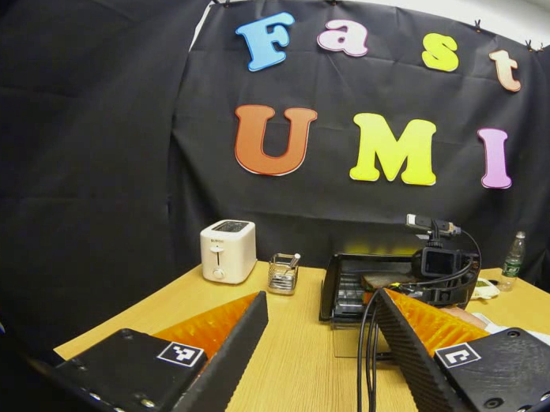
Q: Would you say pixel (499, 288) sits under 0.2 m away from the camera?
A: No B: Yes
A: A
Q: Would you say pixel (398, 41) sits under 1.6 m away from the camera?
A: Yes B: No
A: A
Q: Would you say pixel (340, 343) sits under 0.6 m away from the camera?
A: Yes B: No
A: A
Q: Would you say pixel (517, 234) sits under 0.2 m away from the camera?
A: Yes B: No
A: B
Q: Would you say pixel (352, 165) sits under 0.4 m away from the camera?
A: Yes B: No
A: B
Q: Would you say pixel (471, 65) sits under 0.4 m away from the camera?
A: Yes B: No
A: B
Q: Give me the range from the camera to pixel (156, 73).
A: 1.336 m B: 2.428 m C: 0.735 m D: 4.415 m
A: C
